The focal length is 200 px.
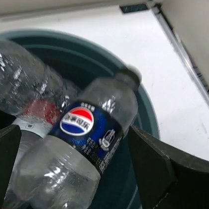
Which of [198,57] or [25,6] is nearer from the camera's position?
[25,6]

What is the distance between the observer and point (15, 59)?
0.504 ft

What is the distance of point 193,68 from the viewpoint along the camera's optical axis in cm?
63.8

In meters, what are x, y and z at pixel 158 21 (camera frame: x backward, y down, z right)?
(-0.646, -0.264, 0.170)

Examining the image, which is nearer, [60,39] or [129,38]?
[60,39]

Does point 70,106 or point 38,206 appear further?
point 70,106

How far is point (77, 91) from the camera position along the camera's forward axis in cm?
20.7

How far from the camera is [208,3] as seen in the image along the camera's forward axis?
62.2cm

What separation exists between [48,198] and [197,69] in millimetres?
665

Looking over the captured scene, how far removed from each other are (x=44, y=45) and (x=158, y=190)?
169mm

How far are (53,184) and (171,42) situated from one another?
0.614m

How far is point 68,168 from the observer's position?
0.507ft

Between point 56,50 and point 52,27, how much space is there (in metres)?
0.341

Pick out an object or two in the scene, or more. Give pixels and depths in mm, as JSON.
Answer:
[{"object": "blue label", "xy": [91, 133], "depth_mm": 165}]

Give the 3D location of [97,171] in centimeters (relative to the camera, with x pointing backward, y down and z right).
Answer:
(-16.3, 5.6, -0.6)

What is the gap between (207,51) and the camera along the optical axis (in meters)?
0.670

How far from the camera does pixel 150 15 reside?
64.4 centimetres

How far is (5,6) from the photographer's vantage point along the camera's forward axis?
0.454 m
